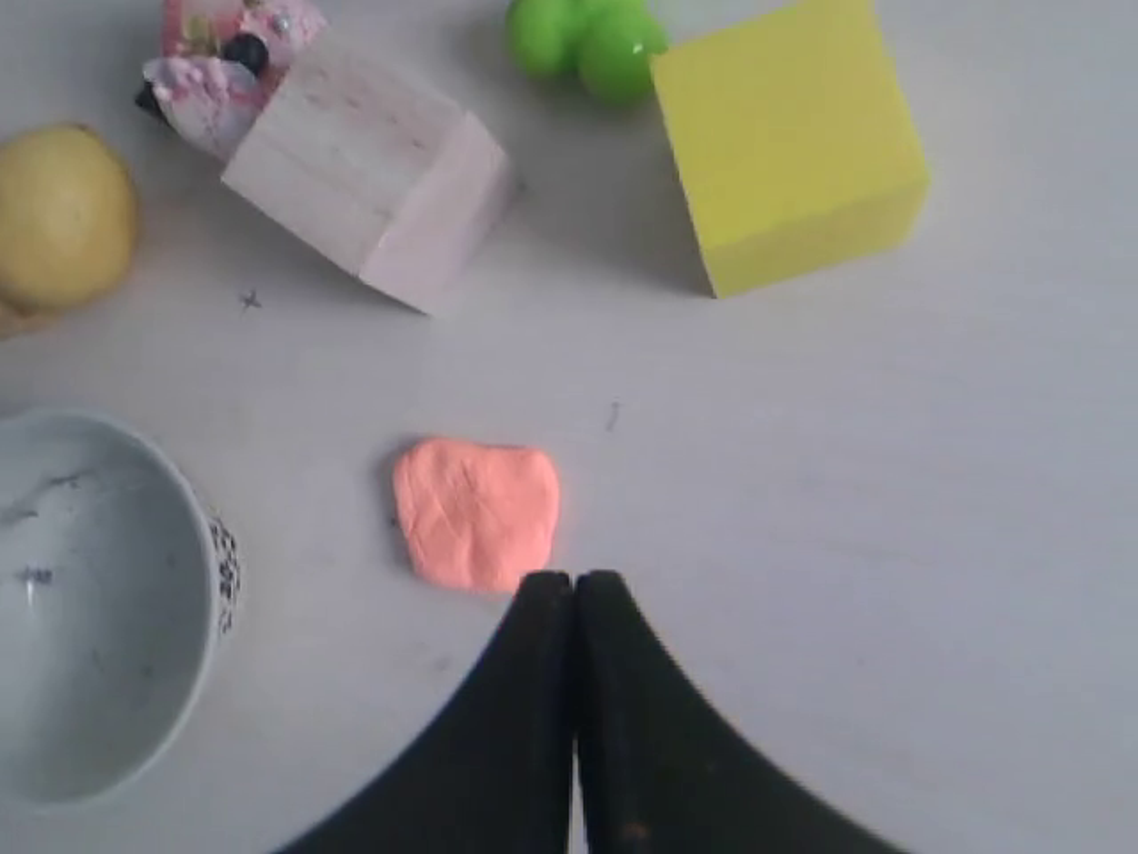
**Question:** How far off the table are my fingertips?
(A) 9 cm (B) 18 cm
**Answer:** (B)

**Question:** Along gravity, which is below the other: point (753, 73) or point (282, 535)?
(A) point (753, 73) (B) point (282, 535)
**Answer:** (B)

